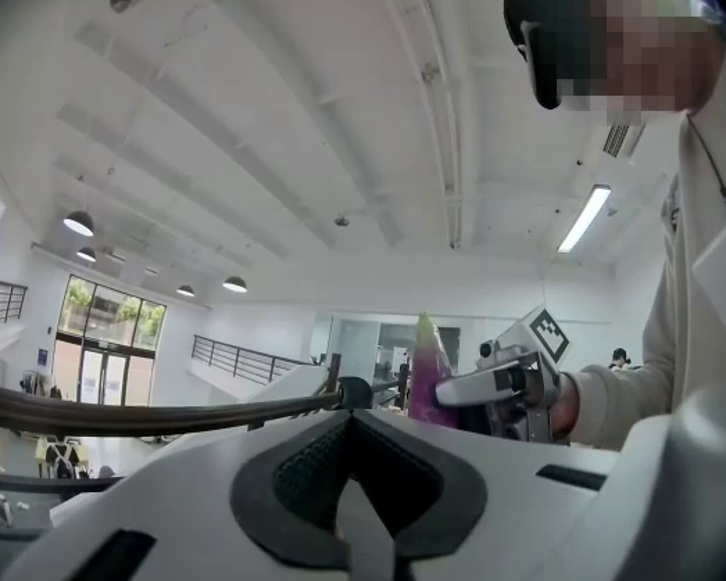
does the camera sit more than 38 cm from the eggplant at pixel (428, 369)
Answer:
No.
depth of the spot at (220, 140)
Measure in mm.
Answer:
2213 mm.
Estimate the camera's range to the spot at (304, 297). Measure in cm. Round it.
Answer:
481 cm.
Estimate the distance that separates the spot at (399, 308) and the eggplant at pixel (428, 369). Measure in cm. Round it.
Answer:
372 cm.
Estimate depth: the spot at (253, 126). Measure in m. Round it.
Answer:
2.15 m.
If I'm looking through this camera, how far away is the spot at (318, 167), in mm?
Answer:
2803 mm.
